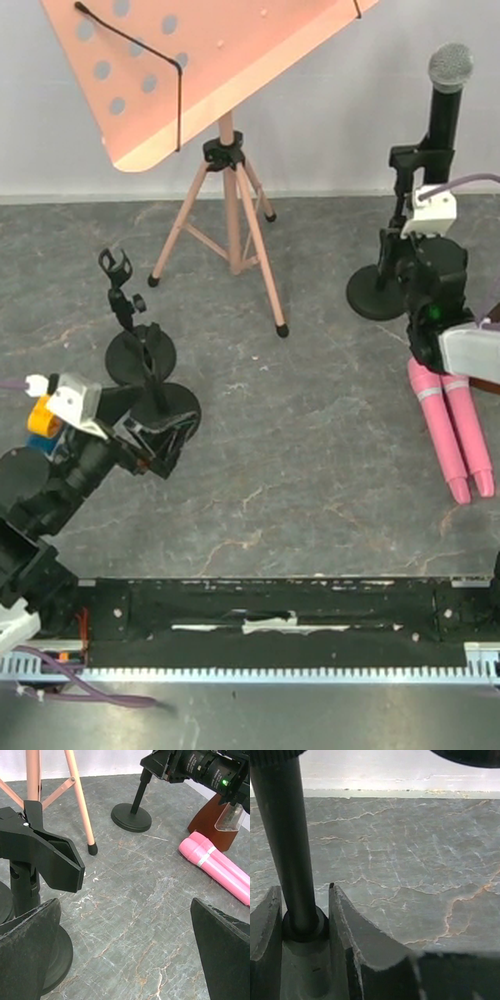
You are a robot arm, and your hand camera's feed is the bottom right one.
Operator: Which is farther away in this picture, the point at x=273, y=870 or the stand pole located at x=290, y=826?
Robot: The point at x=273, y=870.
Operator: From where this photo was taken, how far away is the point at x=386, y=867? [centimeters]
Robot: ~33.3 centimeters.
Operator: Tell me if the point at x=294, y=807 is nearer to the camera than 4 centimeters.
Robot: No.
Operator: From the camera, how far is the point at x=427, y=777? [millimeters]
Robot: ~393 millimeters.
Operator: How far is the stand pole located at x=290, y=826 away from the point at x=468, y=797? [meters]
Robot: ~0.352 meters.
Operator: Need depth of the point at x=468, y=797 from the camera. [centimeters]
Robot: ~39.9 centimeters.
